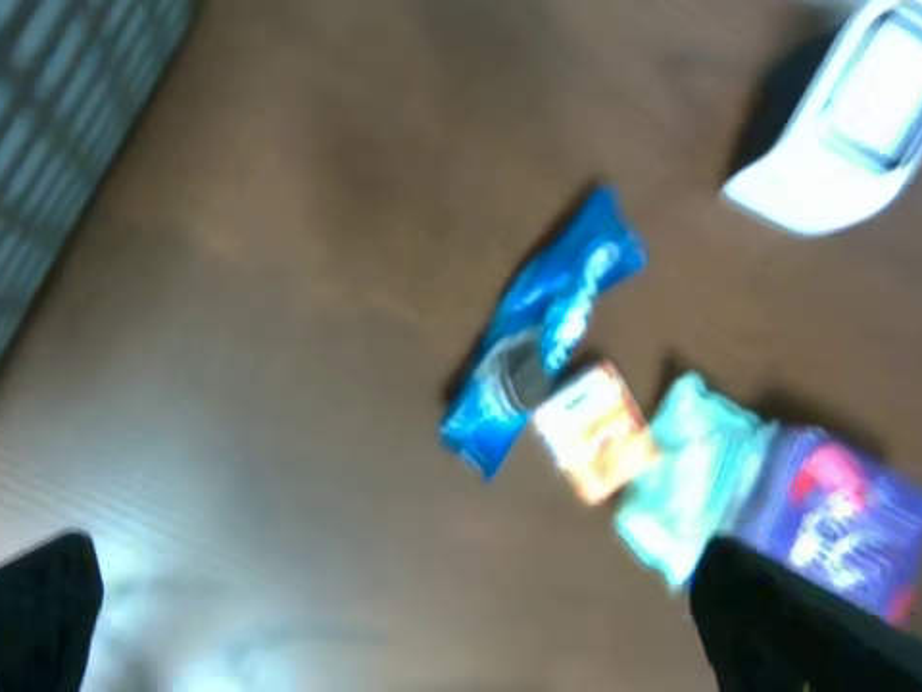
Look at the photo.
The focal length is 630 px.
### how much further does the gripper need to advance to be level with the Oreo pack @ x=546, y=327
27 cm

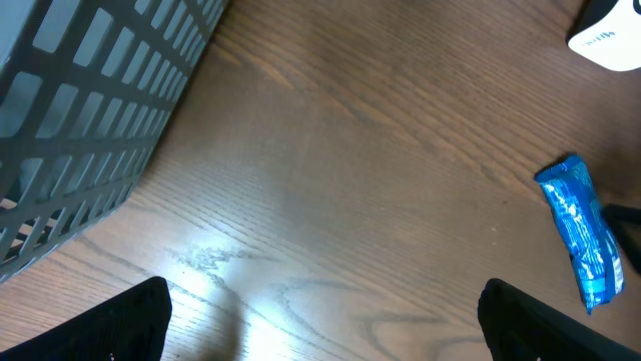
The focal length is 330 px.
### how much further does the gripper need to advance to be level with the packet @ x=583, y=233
25 cm

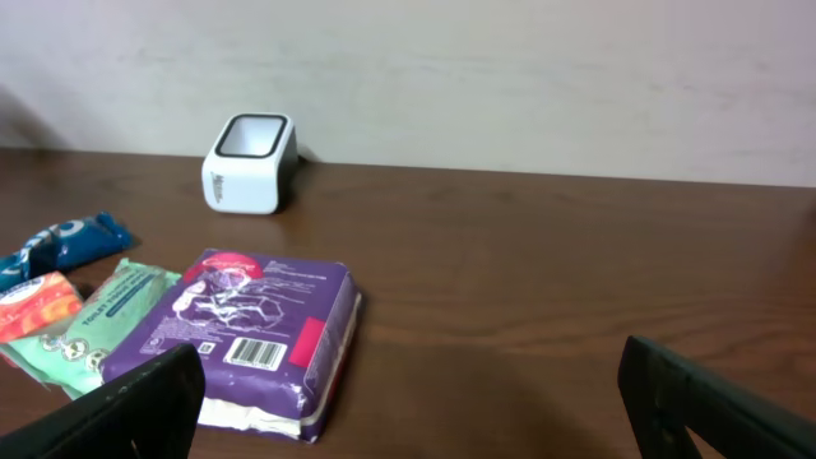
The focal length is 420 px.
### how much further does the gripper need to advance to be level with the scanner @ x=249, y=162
37 cm

